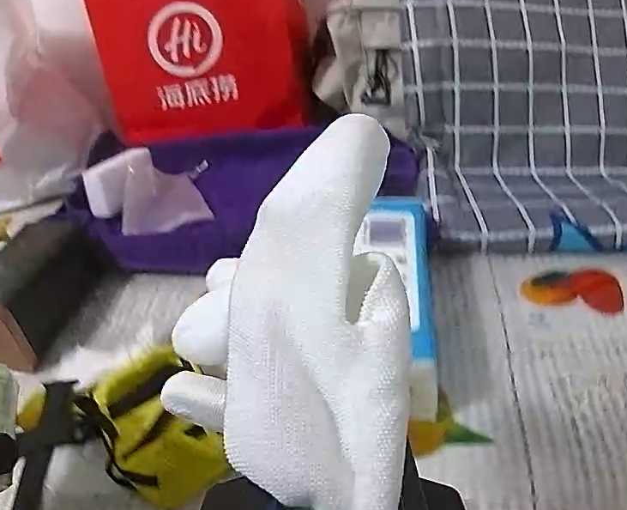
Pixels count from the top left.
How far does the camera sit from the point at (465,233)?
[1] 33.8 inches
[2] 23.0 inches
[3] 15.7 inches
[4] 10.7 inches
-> [3]
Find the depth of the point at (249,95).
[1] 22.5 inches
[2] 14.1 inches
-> [1]
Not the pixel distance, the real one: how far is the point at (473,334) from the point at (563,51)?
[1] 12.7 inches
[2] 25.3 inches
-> [1]
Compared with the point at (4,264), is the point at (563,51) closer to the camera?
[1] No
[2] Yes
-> [1]
